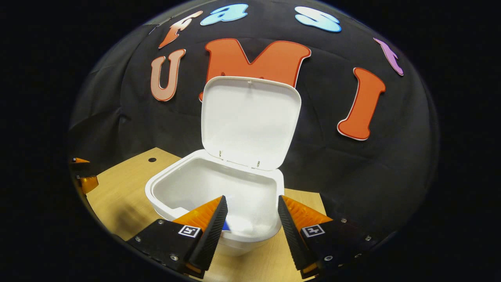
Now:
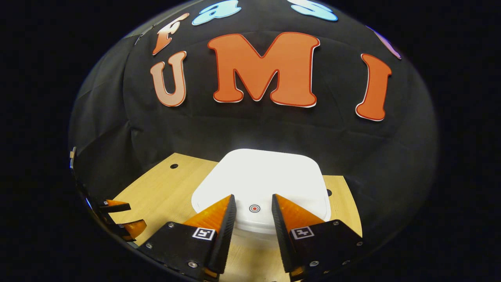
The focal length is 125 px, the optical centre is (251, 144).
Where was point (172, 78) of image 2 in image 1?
[168, 73]
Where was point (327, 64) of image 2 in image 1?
[314, 76]
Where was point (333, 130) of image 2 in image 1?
[311, 144]
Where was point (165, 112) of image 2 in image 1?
[155, 105]
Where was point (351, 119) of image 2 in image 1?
[331, 135]
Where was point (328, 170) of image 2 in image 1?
[303, 185]
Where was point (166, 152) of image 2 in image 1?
[147, 145]
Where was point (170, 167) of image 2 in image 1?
[149, 160]
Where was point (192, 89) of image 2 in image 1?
[182, 87]
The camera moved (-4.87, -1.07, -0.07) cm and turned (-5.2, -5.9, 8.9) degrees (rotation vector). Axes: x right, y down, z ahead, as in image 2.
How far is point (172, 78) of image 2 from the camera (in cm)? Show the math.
In image 1: (168, 73)
Lens distortion: too large to triangulate
Depth by eye ~ 39.3 cm
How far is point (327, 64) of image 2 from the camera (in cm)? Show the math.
In image 1: (314, 76)
Lens distortion: too large to triangulate
Depth by eye ~ 24.2 cm
